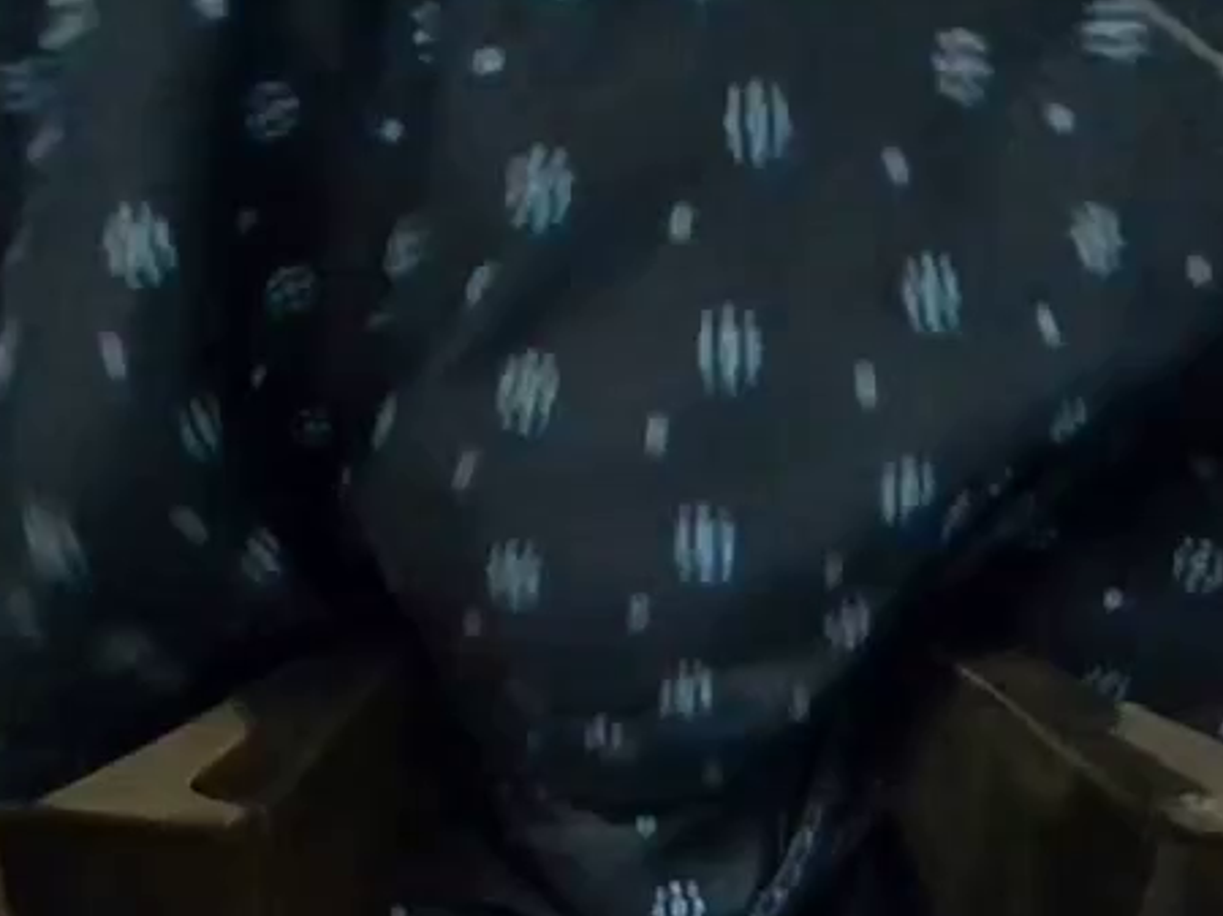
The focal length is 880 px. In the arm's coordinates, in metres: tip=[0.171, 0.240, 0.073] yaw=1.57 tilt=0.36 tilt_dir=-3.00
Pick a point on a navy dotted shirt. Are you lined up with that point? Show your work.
Navy dotted shirt: at (707, 449)
Going straight down, the gripper lands at: (657, 634)
Error right in the image ~ 0.004 m
Error up in the image ~ 0.022 m
Image right, in the arm's axes = (cos(yaw), sin(yaw)) = (cos(1.57), sin(1.57)) = (0.001, 1.000)
Image up, in the arm's axes = (-sin(yaw), cos(yaw)) = (-1.000, 0.001)
Move = error right * image right + error up * image up = 0.004 * (0.001, 1.000) + 0.022 * (-1.000, 0.001) = (-0.022, 0.004) m
Goal = tip + move = (0.171, 0.240) + (-0.022, 0.004) = (0.149, 0.244) m
Distance to move = sqrt((-0.022)**2 + 0.004**2) = 0.022 m
Lined up (within 0.02 m)? 0.022 >= 0.02, so no
